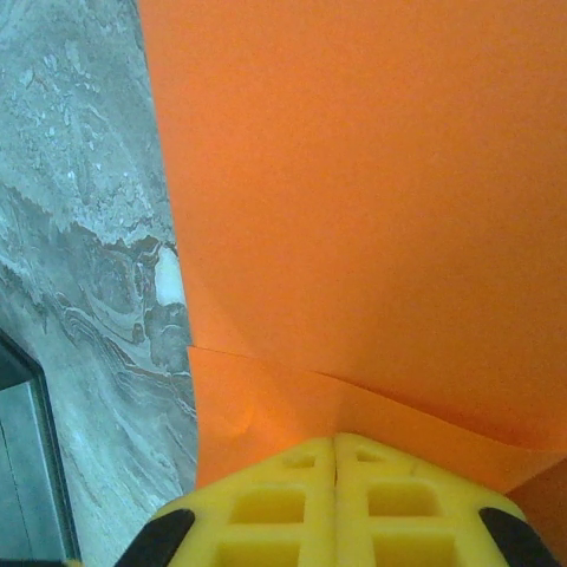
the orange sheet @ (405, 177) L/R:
right
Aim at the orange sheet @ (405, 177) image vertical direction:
up
